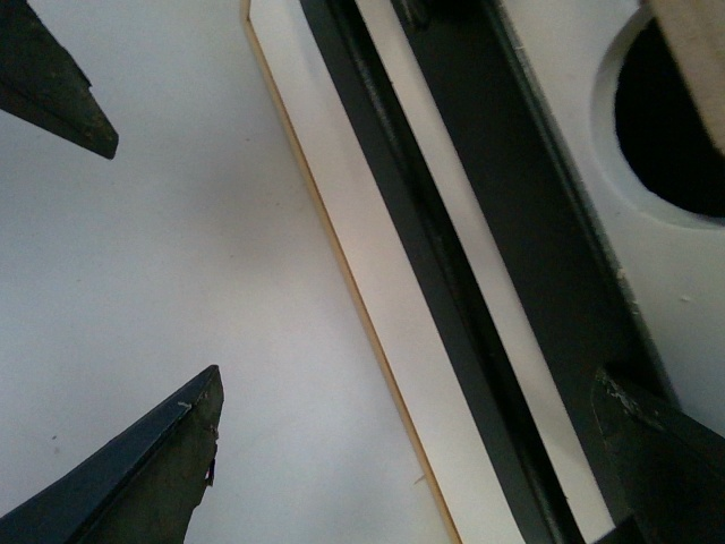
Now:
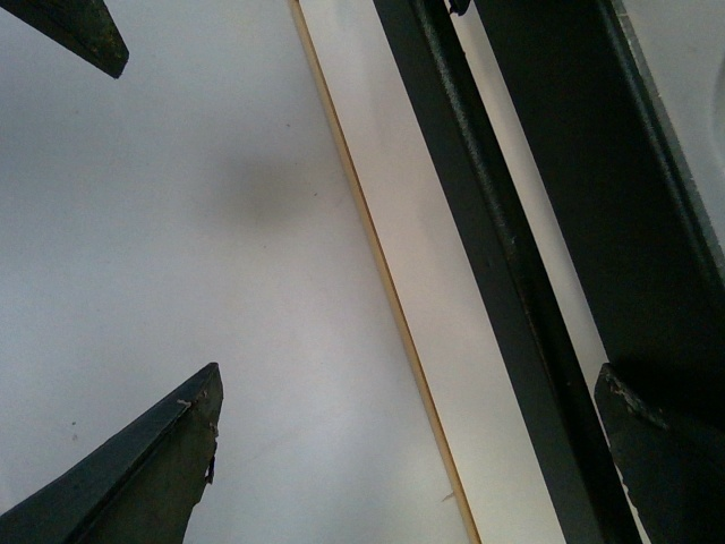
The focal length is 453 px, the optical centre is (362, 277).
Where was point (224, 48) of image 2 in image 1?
[181, 67]
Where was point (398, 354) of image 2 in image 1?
[365, 349]
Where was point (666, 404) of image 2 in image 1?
on the gripper
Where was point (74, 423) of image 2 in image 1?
[54, 437]
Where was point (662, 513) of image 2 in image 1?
on the gripper
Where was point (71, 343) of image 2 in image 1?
[47, 360]
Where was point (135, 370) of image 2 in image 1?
[112, 381]
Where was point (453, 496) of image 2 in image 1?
[424, 479]
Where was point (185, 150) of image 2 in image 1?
[148, 167]
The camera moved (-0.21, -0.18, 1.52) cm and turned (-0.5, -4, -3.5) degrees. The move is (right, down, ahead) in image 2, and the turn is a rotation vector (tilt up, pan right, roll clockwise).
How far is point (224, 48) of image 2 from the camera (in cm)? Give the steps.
In image 1: (181, 67)
Lens distortion: small
Without the rotation = (181, 67) rotated by (0.5, 4, 3.5) degrees = (229, 58)
Disparity in y = 58 - 48 = 10 px
Pixels from centre = 58 - 277 = -219 px
Depth = (focal length × move down - pixels from centre × move ahead) / disparity = (453 × (-0.18) - (-219) × 1.52) / 10 = (-81.54 - (-332.88)) / 10 = 251.34 / 10 = 25.1 cm
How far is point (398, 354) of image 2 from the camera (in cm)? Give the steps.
In image 1: (365, 349)
Lens distortion: small
Without the rotation = (365, 349) rotated by (0.5, 4, 3.5) degrees = (392, 346)
Disparity in y = 346 - 354 = -8 px, too small to triangulate
Estimated depth ≈ 24.2 cm
